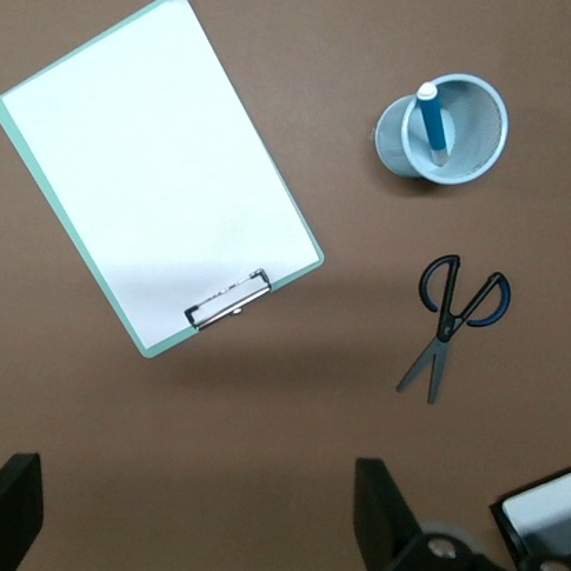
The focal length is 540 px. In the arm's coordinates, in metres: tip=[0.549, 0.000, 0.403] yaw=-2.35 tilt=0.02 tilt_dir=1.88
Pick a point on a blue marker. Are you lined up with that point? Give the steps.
Blue marker: at (429, 101)
Going straight down, the gripper lands at: (228, 281)
Gap right in the image ≈ 0.166 m
Gap up in the image ≈ 0.160 m
Image right, in the arm's axes = (cos(yaw), sin(yaw)) = (cos(-2.35), sin(-2.35)) = (-0.703, -0.711)
Image up, in the arm's axes = (-sin(yaw), cos(yaw)) = (0.711, -0.703)
Move = gap right · image right + gap up · image up = 0.166 · (-0.703, -0.711) + 0.160 · (0.711, -0.703) = (-0.003, -0.231) m
New position = tip + move = (0.549, 0.000) + (-0.003, -0.231) = (0.546, -0.231) m
Length of the move = √((-0.003)² + (-0.231)²) = 0.231 m
Lined up (within 0.02 m)? 0.231 ≥ 0.02, so no
